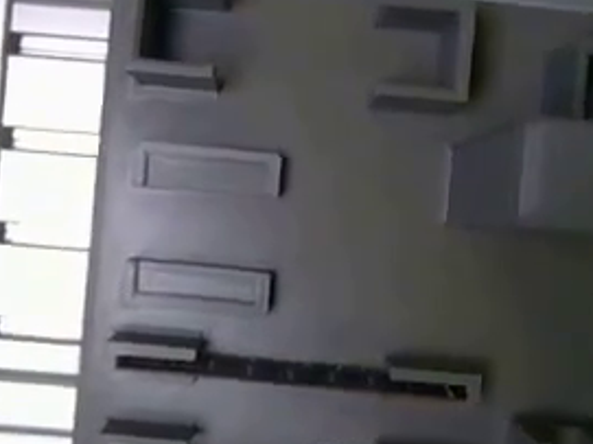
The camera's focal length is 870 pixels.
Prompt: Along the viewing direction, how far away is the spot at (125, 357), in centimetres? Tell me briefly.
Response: The spot at (125, 357) sits about 33.4 centimetres away.

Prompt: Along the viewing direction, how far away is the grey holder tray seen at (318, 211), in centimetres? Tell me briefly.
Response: The grey holder tray seen at (318, 211) sits about 35.1 centimetres away.

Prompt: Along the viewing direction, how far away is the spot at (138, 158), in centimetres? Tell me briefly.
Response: The spot at (138, 158) sits about 34.0 centimetres away.

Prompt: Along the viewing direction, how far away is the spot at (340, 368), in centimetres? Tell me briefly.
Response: The spot at (340, 368) sits about 35.1 centimetres away.

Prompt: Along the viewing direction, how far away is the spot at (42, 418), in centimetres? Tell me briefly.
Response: The spot at (42, 418) sits about 35.8 centimetres away.

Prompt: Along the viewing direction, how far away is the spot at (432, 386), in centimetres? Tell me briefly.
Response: The spot at (432, 386) sits about 34.6 centimetres away.

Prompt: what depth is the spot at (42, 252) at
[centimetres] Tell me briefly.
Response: Somewhere near 35.7 centimetres.

